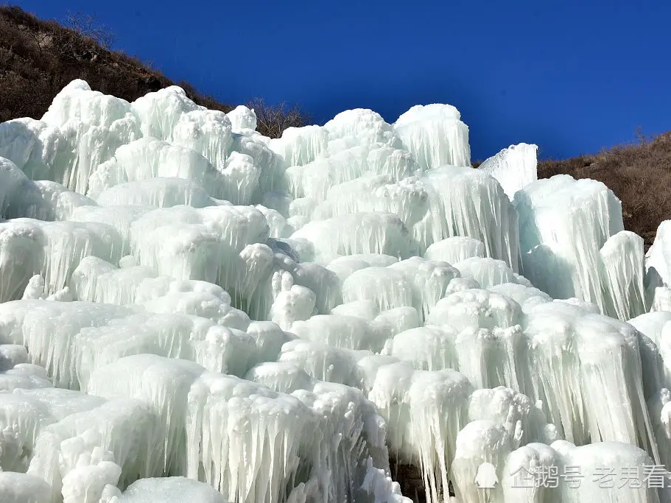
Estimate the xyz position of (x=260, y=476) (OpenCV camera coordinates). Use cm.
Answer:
(-53, 158, 485)

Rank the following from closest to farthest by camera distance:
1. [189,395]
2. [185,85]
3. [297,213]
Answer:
[189,395] < [297,213] < [185,85]

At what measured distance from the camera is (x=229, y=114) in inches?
516

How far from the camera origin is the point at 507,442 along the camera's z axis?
19.7 ft

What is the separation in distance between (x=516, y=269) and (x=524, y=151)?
4402mm

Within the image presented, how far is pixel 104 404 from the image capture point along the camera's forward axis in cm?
472

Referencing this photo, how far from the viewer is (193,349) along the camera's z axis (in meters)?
5.68

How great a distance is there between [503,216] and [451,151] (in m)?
2.04

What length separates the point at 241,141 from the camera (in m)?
10.5

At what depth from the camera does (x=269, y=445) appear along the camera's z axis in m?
4.85

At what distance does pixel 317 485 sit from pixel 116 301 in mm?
2703

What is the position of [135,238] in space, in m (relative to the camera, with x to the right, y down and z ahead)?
(-2.12, -0.13, 7.25)

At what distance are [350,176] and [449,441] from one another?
534 centimetres

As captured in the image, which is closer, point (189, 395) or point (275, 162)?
point (189, 395)

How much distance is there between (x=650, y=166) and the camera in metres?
23.2

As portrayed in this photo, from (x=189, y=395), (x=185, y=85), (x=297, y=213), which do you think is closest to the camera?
(x=189, y=395)

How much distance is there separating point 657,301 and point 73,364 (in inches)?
312

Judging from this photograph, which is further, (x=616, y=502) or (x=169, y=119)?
(x=169, y=119)

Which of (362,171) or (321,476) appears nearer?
(321,476)

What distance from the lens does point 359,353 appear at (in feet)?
21.8

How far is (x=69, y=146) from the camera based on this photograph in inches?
365

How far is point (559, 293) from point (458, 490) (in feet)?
16.8

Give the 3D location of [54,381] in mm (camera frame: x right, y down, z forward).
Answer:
(-2201, 1020, 5372)
